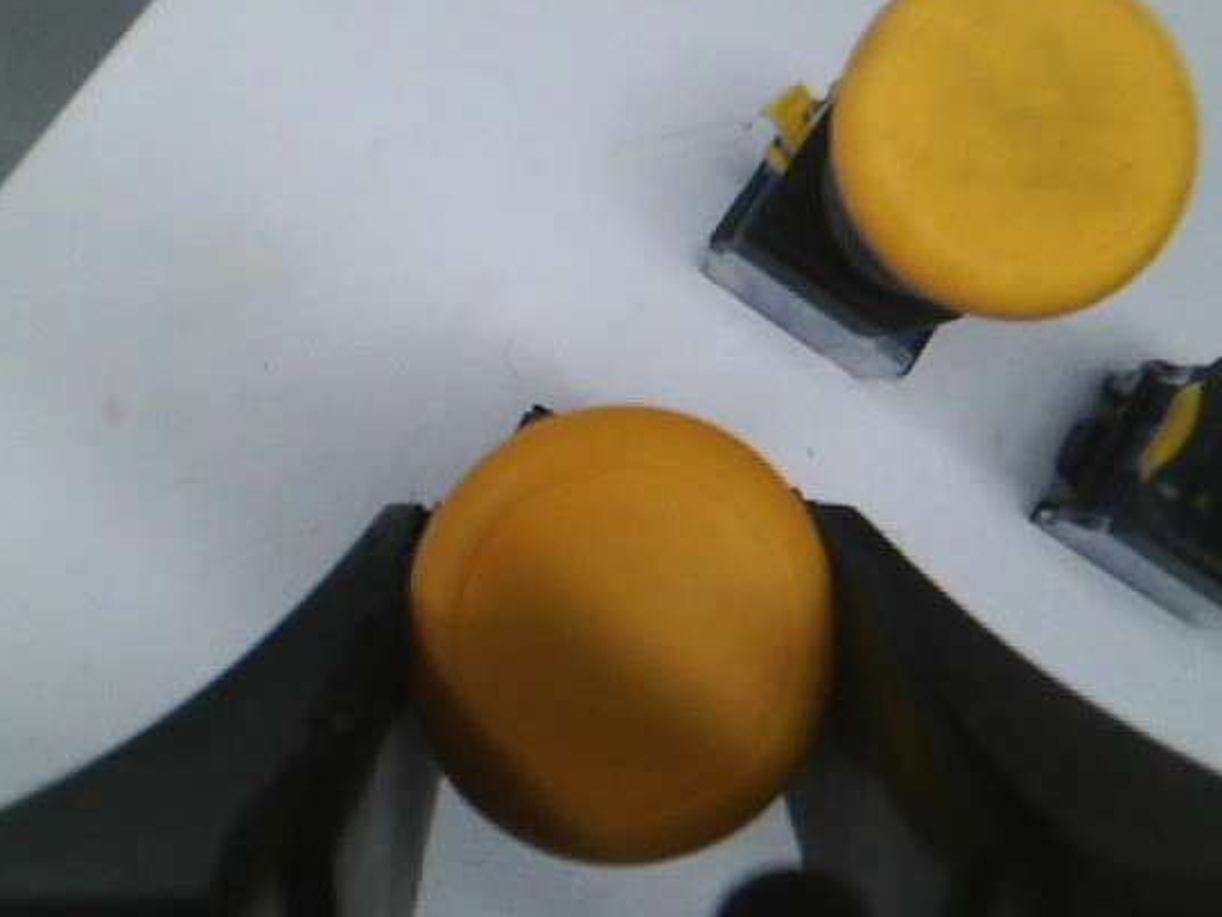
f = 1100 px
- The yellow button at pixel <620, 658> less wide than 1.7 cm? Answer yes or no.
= no
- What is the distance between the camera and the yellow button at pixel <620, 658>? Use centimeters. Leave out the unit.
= 9.9
